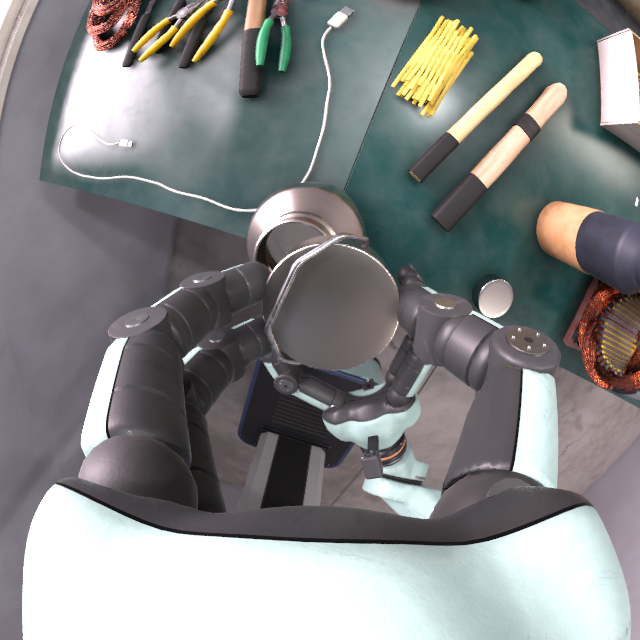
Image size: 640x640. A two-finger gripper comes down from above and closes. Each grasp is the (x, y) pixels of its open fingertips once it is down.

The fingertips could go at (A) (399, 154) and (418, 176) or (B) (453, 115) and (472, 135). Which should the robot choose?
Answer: B

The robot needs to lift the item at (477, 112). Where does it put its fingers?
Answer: [[470, 94], [494, 120]]

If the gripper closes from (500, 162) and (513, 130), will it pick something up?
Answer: No

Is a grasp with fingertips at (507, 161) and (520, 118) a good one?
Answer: No

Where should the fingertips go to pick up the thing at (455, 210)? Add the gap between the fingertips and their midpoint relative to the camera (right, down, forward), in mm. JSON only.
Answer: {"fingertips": [[494, 131], [519, 161]], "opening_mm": 47, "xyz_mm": [218, -202, 263]}

